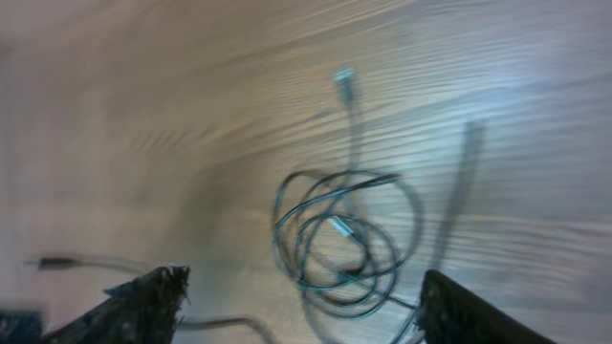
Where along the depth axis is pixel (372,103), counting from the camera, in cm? Close to 34.0cm.
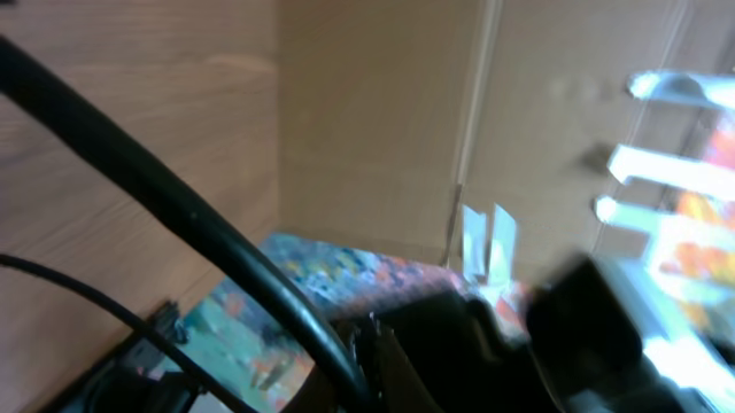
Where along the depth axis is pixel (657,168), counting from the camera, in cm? Close to 71.5cm.
